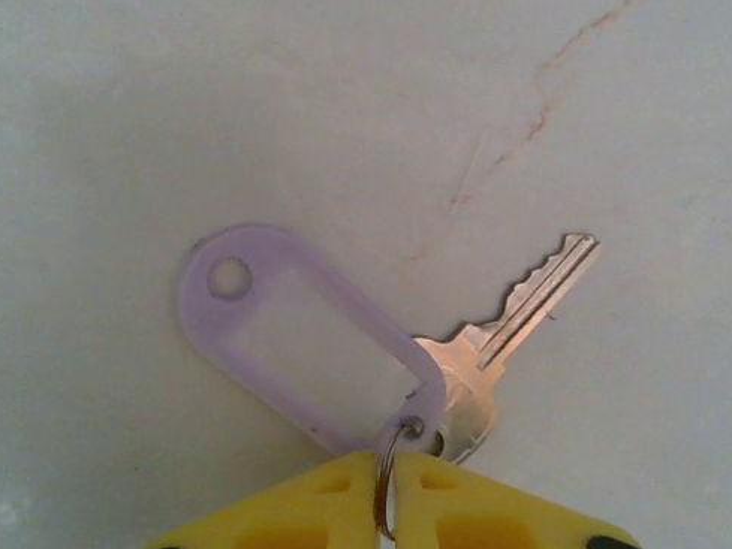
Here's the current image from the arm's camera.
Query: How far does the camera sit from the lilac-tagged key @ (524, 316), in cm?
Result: 10.5 centimeters
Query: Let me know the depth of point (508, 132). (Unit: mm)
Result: 97 millimeters
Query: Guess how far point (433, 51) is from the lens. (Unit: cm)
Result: 9.0 centimeters
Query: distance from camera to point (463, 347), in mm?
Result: 102 millimeters
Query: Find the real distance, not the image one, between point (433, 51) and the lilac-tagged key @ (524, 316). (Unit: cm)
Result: 4.8 centimeters
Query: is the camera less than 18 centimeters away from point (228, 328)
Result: yes
